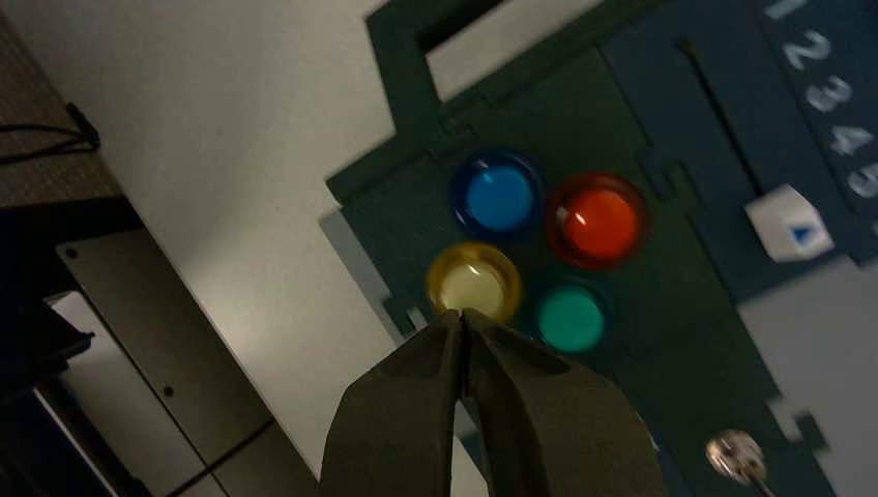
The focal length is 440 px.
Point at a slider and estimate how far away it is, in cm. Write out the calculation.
Location: (790, 222)
Edge pixels: (771, 192), (806, 260)
Apparent span = √((806 − 771)² + (260 − 192)²) = 76 px
Actual span ≈ 2.2 cm
Distance from the camera = focal length × actual span ÷ apparent span = 440 × 2.2 ÷ 76 = 12.7 cm
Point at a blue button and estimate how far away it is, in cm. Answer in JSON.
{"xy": [500, 196], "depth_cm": 13.9}
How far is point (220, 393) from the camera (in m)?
0.410
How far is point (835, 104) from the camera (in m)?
0.130
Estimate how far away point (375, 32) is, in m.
0.143
